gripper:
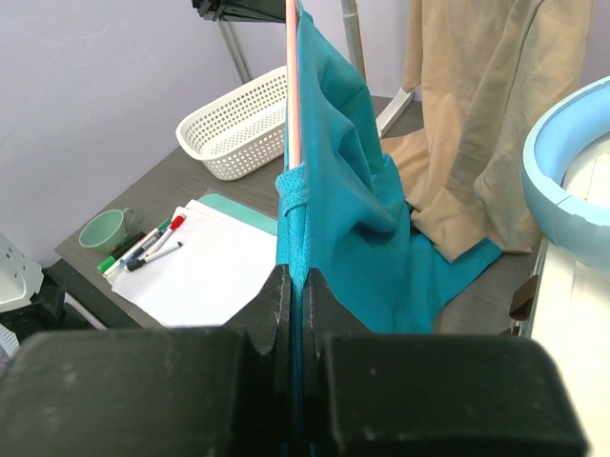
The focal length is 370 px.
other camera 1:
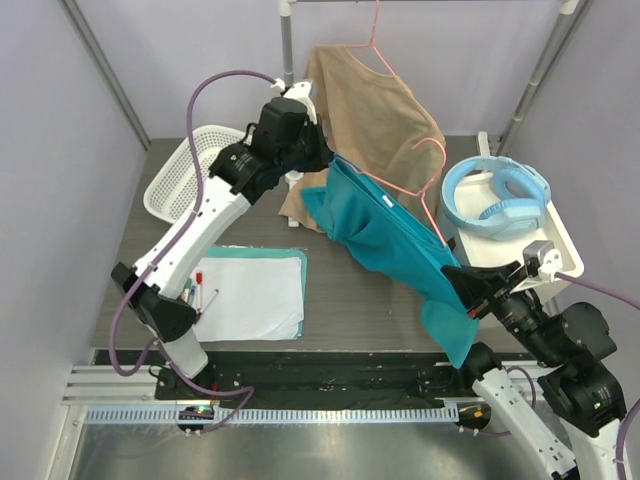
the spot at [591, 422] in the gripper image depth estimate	16.9 cm
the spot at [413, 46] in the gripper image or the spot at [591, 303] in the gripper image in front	the spot at [591, 303] in the gripper image
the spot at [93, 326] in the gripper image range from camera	63.5 cm
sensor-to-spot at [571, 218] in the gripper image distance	18.9 cm
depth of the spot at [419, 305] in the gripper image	45.7 cm
